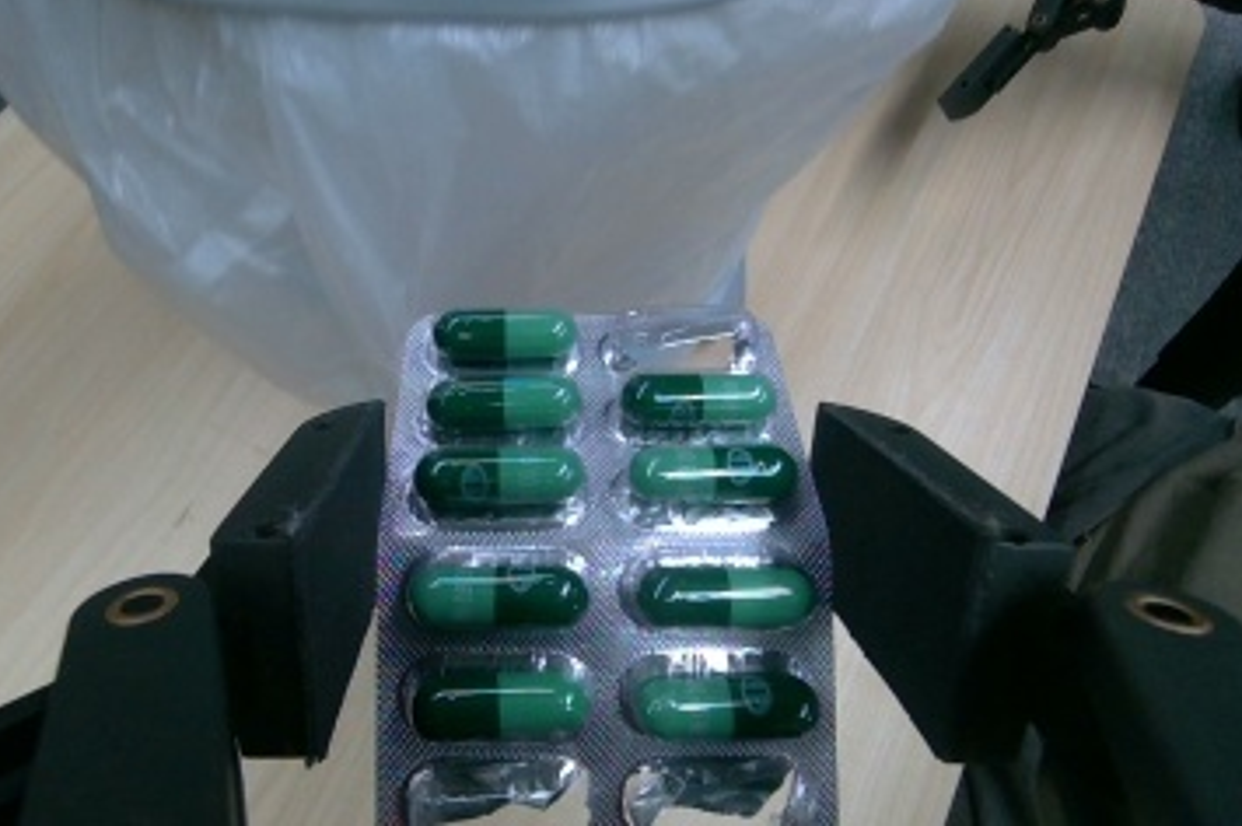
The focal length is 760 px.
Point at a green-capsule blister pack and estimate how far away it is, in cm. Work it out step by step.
Location: (607, 680)
Edge pixels: (383, 566), (827, 566)
Span in the image = 827 - 383 = 444 px
Real span: about 4.9 cm
Distance = focal length * real span / span in the image = 760 * 4.9 / 444 = 8.4 cm
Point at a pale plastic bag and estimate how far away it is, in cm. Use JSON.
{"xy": [358, 169], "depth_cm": 15.8}
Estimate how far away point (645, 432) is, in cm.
9.1
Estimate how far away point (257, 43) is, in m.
0.142
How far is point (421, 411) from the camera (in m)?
0.092
